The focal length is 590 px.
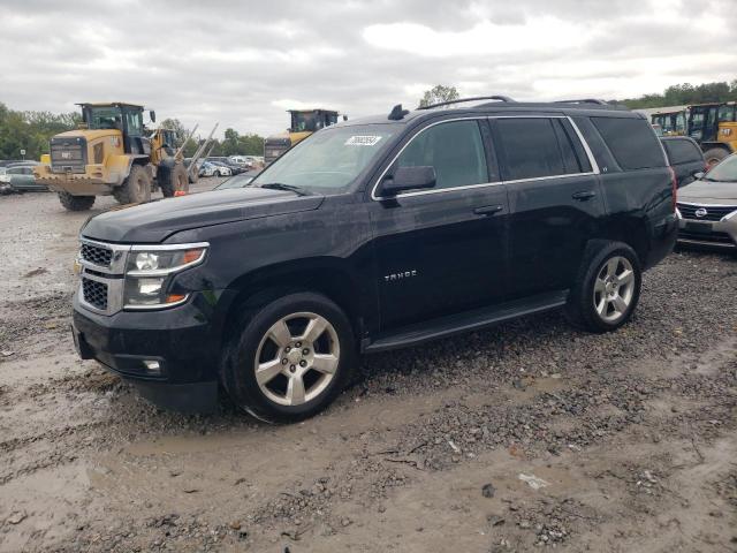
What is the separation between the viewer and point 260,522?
2791 mm

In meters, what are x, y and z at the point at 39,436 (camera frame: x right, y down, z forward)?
(-2.03, 0.99, 3.68)

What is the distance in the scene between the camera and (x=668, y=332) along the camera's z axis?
5238mm

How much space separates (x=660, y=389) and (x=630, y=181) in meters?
2.03

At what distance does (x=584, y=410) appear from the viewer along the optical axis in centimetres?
382

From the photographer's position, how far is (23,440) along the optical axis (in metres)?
3.62

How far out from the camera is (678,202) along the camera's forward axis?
28.4ft

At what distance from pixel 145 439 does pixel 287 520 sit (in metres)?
1.26

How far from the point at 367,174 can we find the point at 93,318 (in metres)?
1.92

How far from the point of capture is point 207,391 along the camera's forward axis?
3.46 meters

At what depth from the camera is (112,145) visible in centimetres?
1738

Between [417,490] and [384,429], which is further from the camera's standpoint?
[384,429]

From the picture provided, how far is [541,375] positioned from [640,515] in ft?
5.74

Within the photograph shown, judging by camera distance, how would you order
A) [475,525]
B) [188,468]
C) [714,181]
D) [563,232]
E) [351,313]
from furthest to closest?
1. [714,181]
2. [563,232]
3. [351,313]
4. [188,468]
5. [475,525]

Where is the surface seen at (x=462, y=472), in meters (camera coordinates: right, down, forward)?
(0.50, 1.04, 3.14)

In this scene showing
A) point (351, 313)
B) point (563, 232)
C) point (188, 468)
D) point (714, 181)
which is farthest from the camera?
point (714, 181)

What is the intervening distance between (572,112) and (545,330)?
195 cm

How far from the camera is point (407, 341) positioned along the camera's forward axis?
4.01 metres

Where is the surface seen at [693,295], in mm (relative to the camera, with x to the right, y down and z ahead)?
(3536, 207, 6465)

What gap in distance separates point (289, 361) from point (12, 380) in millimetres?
2425

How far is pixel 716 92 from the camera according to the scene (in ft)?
249

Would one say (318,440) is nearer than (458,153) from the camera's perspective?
Yes

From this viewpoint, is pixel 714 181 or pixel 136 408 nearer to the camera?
pixel 136 408
